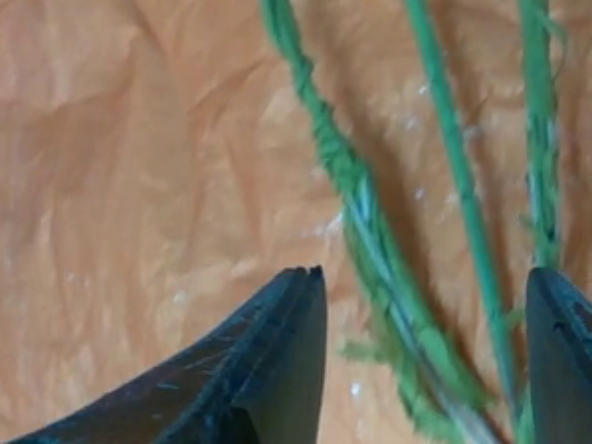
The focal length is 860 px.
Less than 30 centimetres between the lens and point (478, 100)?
yes
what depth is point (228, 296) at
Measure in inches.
9.4 inches
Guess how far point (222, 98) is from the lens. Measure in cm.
23.4 centimetres
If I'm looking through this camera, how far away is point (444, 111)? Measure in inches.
7.4 inches
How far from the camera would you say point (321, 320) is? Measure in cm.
13.7 centimetres
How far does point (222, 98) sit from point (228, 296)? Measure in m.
0.053 metres
